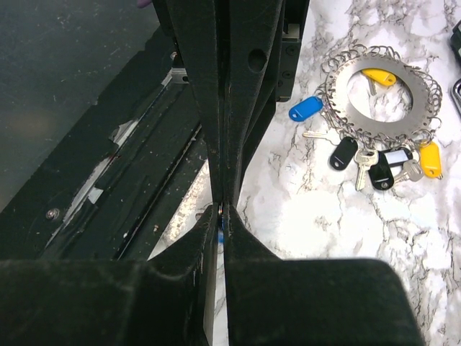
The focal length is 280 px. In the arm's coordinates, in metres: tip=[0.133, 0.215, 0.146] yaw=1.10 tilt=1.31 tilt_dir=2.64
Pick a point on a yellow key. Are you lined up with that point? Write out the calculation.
Yellow key: at (431, 162)
Spot straight below the gripper: (220, 211)
Gap right in the picture ≈ 0.250 m
Gap up in the picture ≈ 0.102 m
Picture right, in the arm's axes = (cos(yaw), sin(yaw)) = (cos(1.10), sin(1.10)) = (0.454, 0.891)
Picture up, in the arm's axes = (-sin(yaw), cos(yaw)) = (-0.891, 0.454)
Move = gap right × picture right + gap up × picture up = 0.250 × (0.454, 0.891) + 0.102 × (-0.891, 0.454) = (0.023, 0.269) m
New position = tip + move = (0.133, 0.215) + (0.023, 0.269) = (0.156, 0.484) m
Distance to move = √(0.023² + 0.269²) = 0.270 m
Lined up (within 0.02 m)? 0.270 ≥ 0.02, so no
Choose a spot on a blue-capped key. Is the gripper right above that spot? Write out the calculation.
Blue-capped key: at (305, 109)
Spot straight below the gripper: (220, 211)
Gap right in the picture ≈ 0.108 m
Gap up in the picture ≈ 0.173 m
Picture right, in the arm's axes = (cos(yaw), sin(yaw)) = (cos(1.10), sin(1.10)) = (0.454, 0.891)
Picture up, in the arm's axes = (-sin(yaw), cos(yaw)) = (-0.891, 0.454)
Move = gap right × picture right + gap up × picture up = 0.108 × (0.454, 0.891) + 0.173 × (-0.891, 0.454) = (-0.105, 0.175) m
New position = tip + move = (0.133, 0.215) + (-0.105, 0.175) = (0.028, 0.390) m
Distance to move = √((-0.105)² + 0.175²) = 0.204 m
Lined up (within 0.02 m)? 0.204 ≥ 0.02, so no
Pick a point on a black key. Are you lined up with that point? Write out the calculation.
Black key: at (346, 149)
Spot straight below the gripper: (220, 211)
Gap right in the picture ≈ 0.150 m
Gap up in the picture ≈ 0.117 m
Picture right, in the arm's axes = (cos(yaw), sin(yaw)) = (cos(1.10), sin(1.10)) = (0.454, 0.891)
Picture up, in the arm's axes = (-sin(yaw), cos(yaw)) = (-0.891, 0.454)
Move = gap right × picture right + gap up × picture up = 0.150 × (0.454, 0.891) + 0.117 × (-0.891, 0.454) = (-0.036, 0.187) m
New position = tip + move = (0.133, 0.215) + (-0.036, 0.187) = (0.097, 0.402) m
Distance to move = √((-0.036)² + 0.187²) = 0.190 m
Lined up (within 0.02 m)? 0.190 ≥ 0.02, so no
